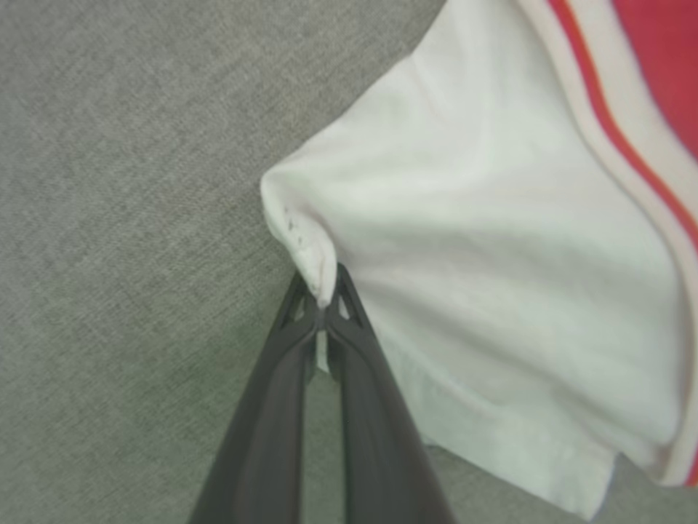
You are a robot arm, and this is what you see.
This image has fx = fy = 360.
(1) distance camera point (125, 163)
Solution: approximately 8.9 cm
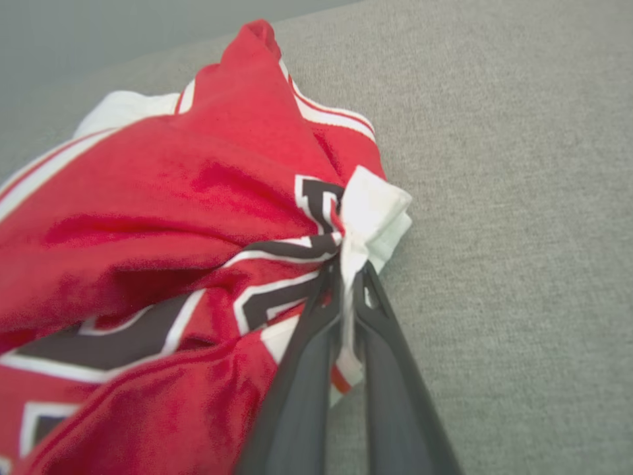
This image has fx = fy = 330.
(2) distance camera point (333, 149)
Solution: approximately 14.1 cm
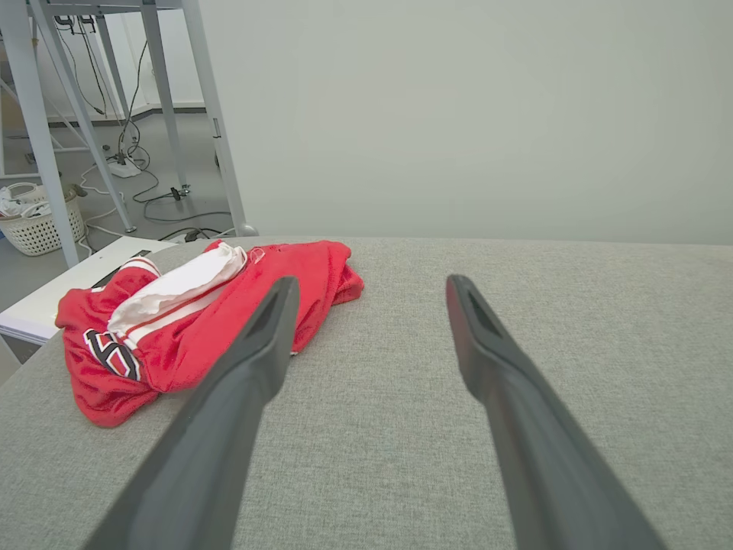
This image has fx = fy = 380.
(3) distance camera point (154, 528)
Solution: approximately 5.0 cm
